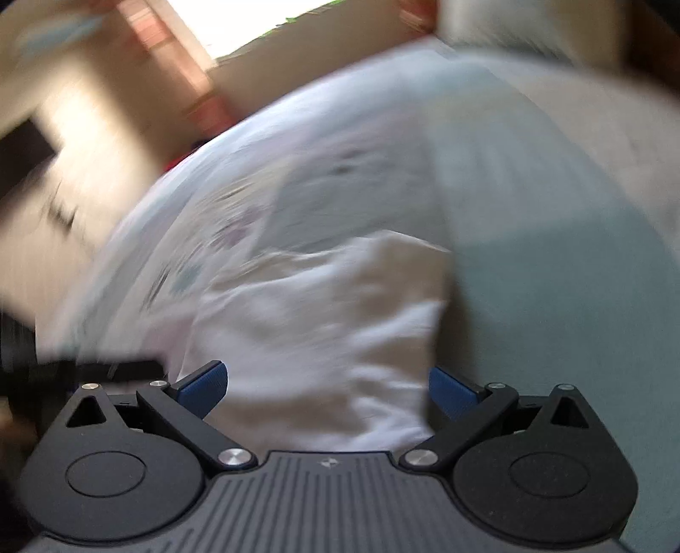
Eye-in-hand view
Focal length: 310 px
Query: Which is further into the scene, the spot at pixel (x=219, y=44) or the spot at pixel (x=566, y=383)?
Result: That would be the spot at pixel (x=219, y=44).
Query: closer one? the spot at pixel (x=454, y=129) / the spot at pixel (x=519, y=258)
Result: The spot at pixel (x=519, y=258), it seems.
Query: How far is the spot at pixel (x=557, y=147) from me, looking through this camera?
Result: Roughly 23.6 cm from the viewpoint.
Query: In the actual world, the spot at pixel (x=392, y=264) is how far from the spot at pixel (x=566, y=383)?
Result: Best guess: 13.4 cm.
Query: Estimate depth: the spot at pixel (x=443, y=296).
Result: Estimated at 19.3 cm.
